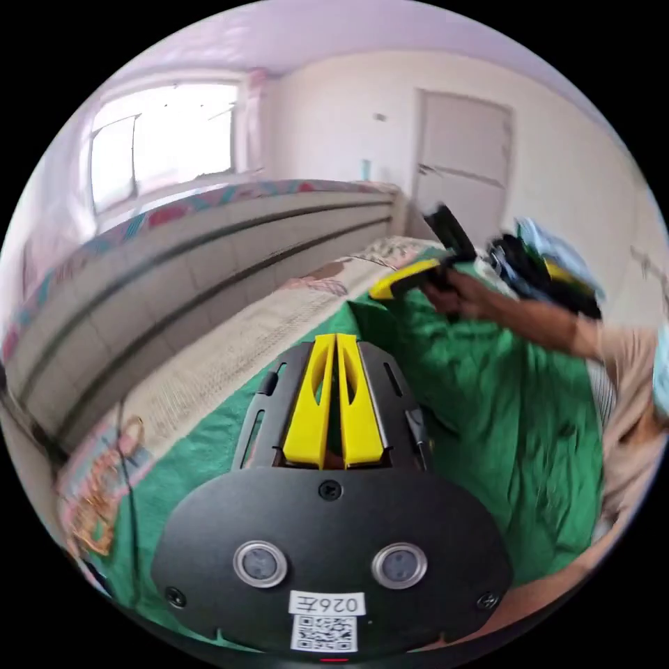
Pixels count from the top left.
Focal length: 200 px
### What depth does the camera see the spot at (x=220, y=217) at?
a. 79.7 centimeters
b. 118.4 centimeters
a.

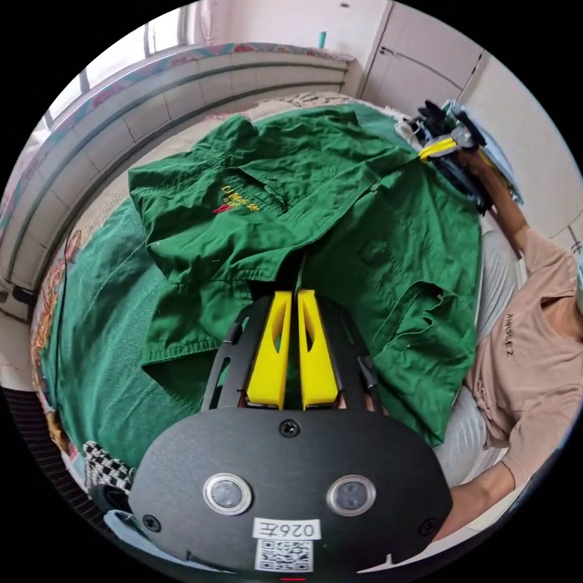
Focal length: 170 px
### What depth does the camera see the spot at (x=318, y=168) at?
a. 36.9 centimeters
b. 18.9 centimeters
a.

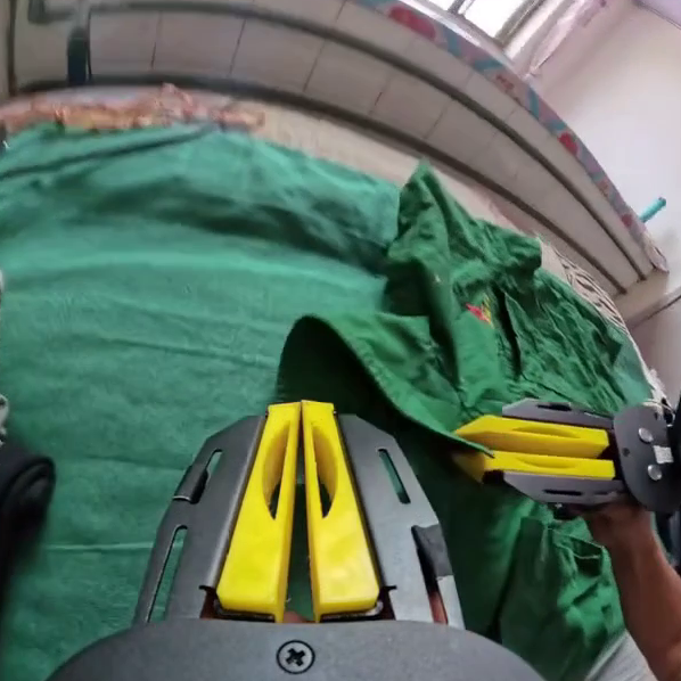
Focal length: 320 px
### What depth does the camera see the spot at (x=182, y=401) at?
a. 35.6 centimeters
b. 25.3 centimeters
b.

